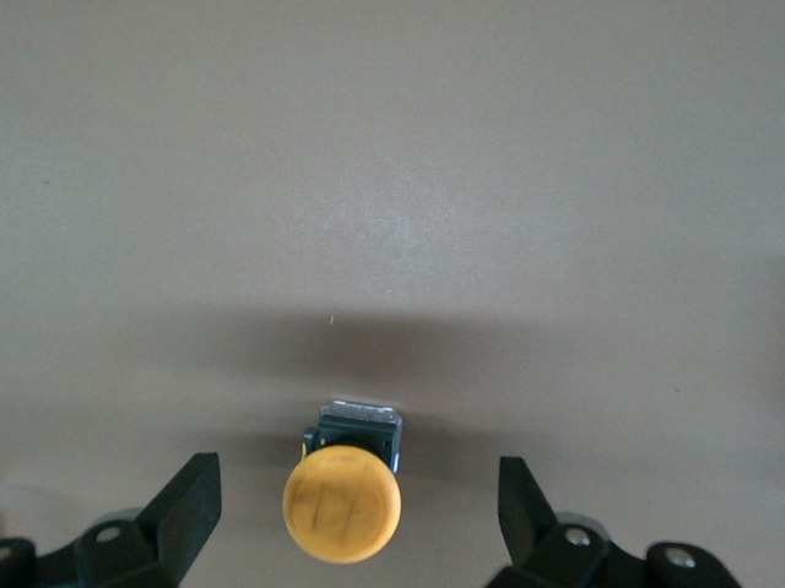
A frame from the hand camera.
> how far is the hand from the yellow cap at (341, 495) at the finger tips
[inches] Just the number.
0.6
